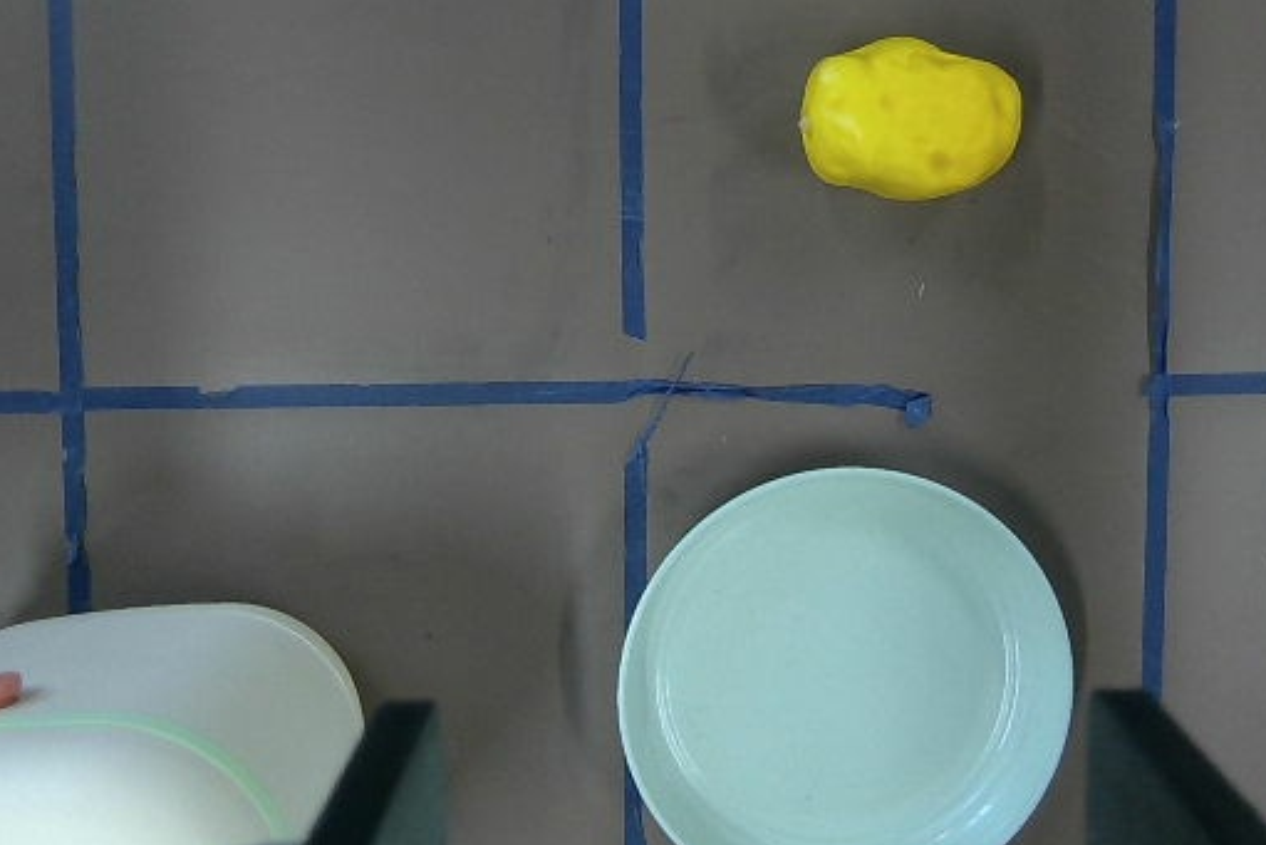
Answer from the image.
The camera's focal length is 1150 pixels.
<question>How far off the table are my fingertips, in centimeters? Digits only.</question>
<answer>35.1</answer>
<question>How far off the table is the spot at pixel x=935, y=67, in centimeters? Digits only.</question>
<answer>4.6</answer>
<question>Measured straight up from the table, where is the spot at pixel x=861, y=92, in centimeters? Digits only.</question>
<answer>4.9</answer>
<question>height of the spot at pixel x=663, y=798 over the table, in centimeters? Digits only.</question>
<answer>2.0</answer>
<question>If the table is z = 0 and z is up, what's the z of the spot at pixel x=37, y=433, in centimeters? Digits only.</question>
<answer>0.0</answer>
